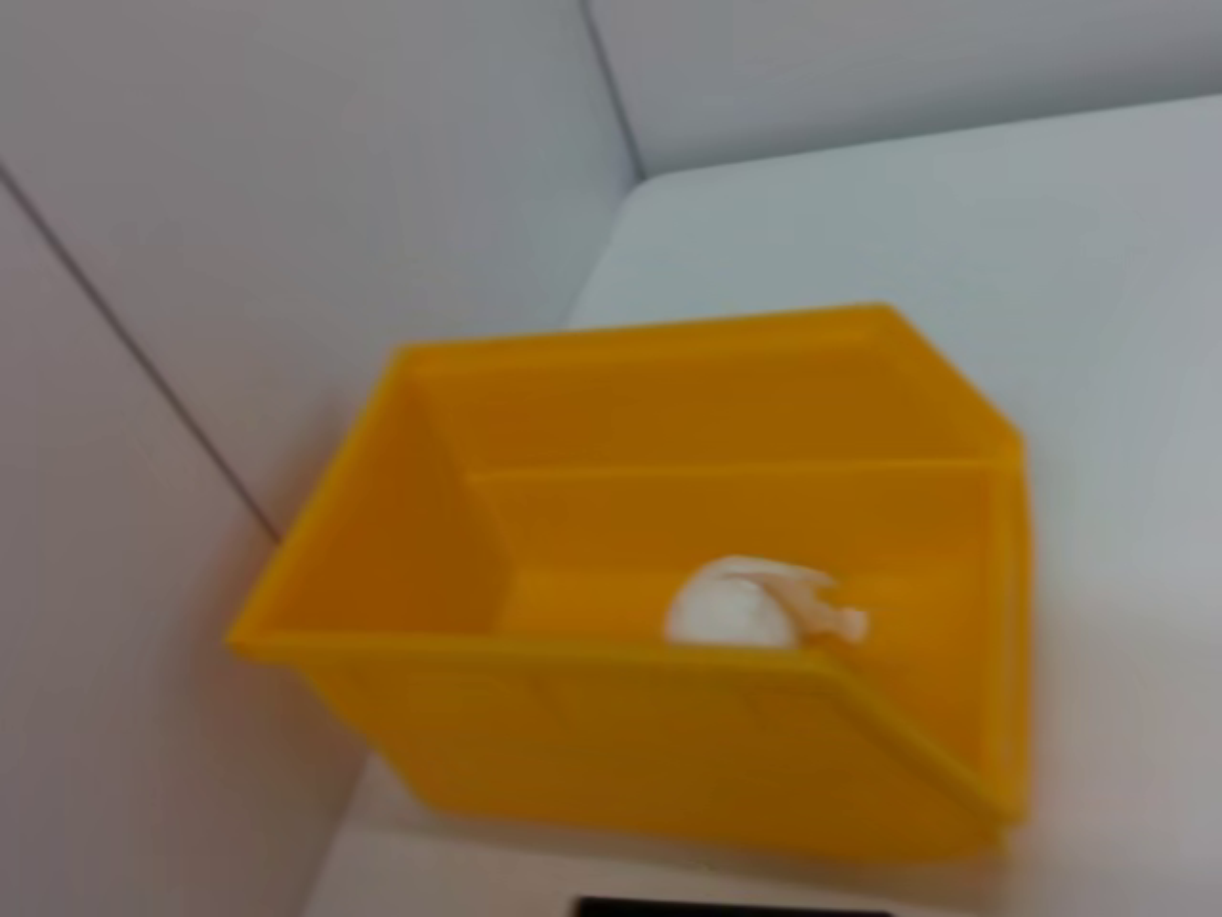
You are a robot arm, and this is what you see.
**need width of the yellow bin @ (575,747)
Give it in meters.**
0.164 m

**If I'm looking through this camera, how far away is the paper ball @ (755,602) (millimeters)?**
384 mm

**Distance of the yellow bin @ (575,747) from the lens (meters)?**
0.342 m

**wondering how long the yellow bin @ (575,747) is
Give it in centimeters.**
23.2 cm

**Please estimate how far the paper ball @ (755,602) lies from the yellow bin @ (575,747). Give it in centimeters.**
8.1 cm

